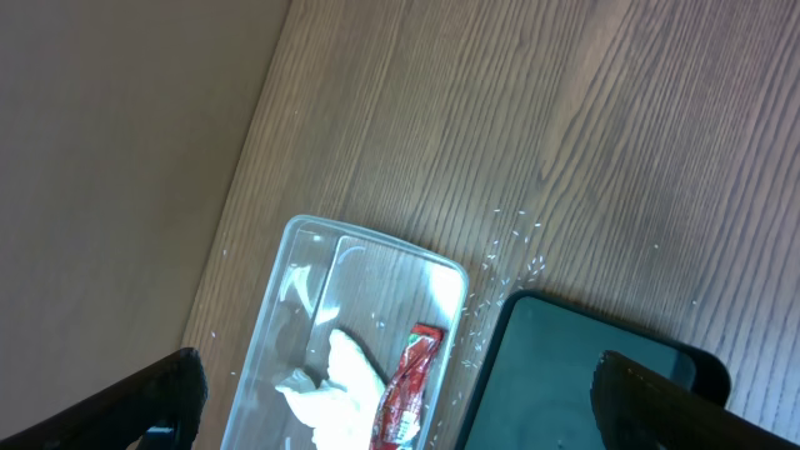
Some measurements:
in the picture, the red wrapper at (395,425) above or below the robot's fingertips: Below.
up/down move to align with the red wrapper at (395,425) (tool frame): 28 cm down.
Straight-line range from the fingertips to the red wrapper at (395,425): 35 cm.
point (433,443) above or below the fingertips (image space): Below.
